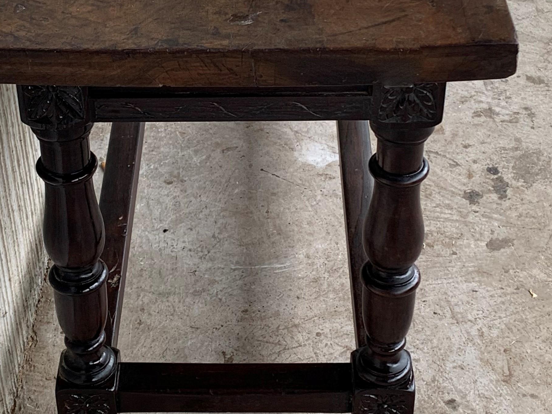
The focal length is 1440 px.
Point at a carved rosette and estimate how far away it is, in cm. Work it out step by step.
Position in the image: (51, 105)
Opposite edges: (19, 104), (85, 106)
Size in pixels = sqrt((85 - 19)**2 + (106 - 104)**2) = 66 px
Actual size ~ 7.2 cm
Depth = focal length * actual size / size in pixels = 1440 * 7.2 / 66 = 157.1 cm
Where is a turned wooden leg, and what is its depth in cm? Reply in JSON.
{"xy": [78, 274], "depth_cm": 178.1}
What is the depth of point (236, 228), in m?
2.399
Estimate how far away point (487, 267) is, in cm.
230.3
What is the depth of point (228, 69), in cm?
146.4
